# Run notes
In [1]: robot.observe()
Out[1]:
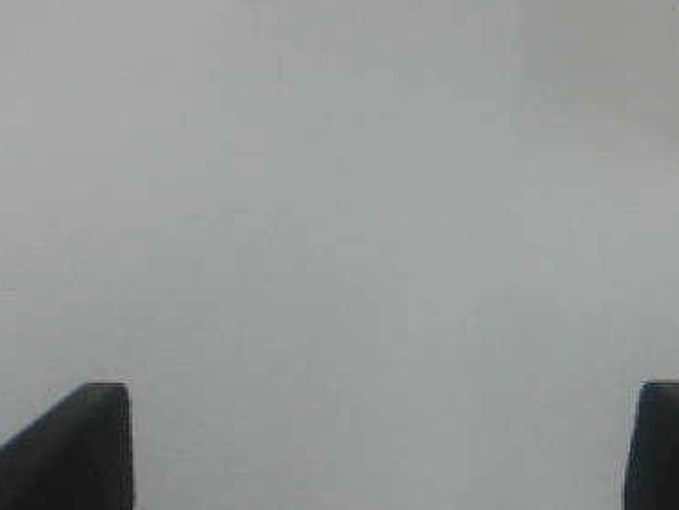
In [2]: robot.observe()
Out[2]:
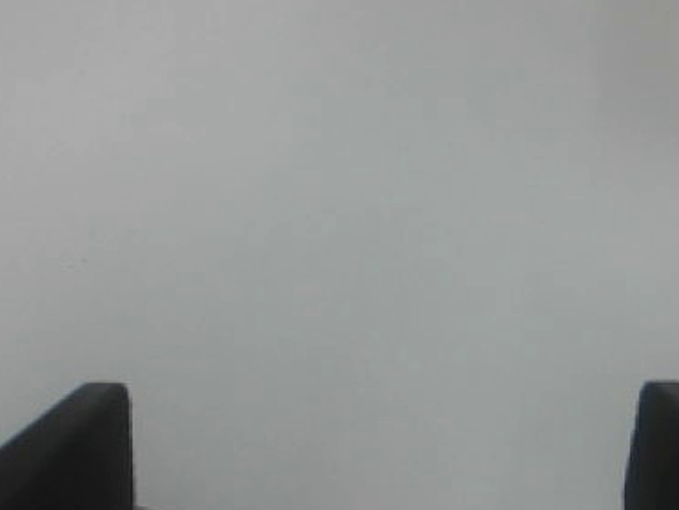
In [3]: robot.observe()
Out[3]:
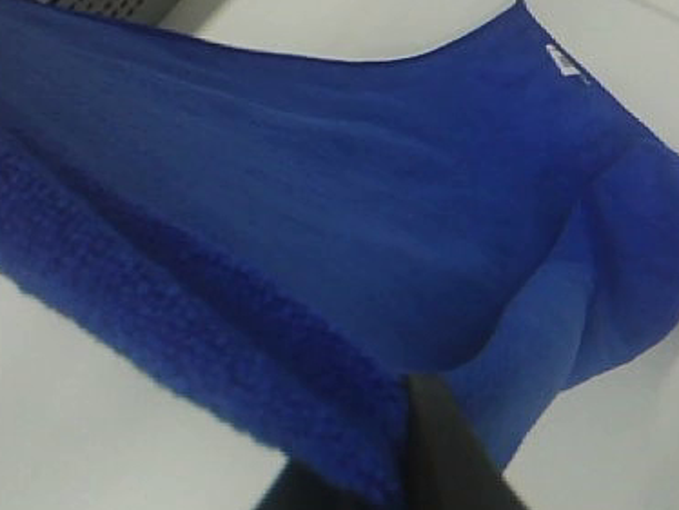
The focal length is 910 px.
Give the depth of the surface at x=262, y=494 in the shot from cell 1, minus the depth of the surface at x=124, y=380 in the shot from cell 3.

-241 mm

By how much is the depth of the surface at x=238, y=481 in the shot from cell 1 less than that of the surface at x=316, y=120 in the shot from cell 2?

91 mm

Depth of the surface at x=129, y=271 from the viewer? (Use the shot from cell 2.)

385 mm

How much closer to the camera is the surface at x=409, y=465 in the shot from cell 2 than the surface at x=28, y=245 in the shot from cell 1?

56 mm

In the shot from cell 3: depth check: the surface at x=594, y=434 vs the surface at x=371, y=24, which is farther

The surface at x=371, y=24

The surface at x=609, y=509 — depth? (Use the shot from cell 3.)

487 mm

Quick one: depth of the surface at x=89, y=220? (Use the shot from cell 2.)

400 mm

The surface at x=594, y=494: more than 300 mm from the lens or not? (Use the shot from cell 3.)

Yes

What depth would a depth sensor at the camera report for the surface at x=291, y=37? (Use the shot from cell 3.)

639 mm

